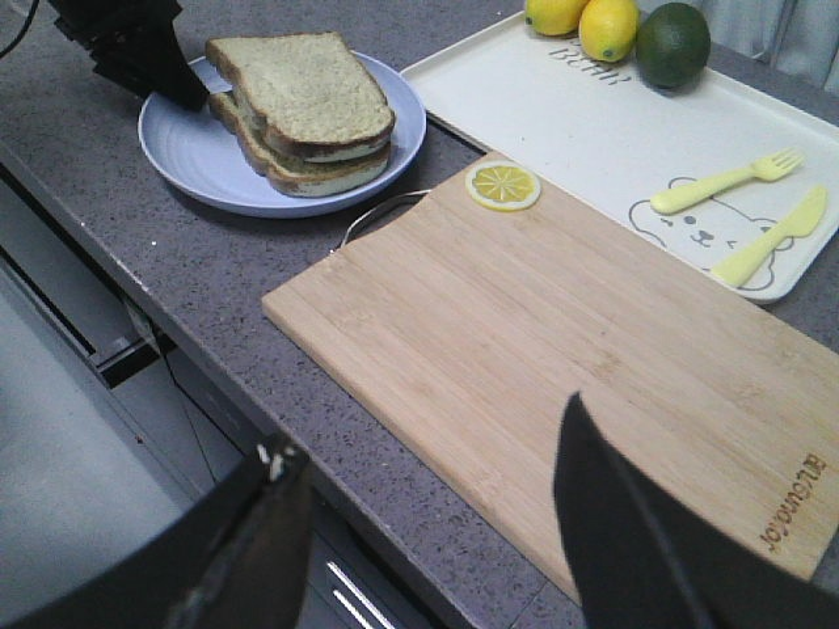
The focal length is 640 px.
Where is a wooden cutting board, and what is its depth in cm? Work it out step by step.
Location: (551, 341)
Edges: (332, 255), (825, 547)
Span in the image = sqrt((825 - 332)^2 + (547 - 255)^2) = 573 px
Real span ≈ 32.8 cm
Depth = focal length * real span / span in the image = 640 * 32.8 / 573 = 36.6 cm
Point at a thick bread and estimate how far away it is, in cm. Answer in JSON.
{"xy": [298, 83], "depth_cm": 50.2}
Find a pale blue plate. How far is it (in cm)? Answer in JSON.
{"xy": [184, 159], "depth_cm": 51.5}
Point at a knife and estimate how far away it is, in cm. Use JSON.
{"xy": [772, 237], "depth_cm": 49.7}
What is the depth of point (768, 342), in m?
0.416
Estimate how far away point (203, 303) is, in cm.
42.9
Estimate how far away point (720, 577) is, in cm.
6.8
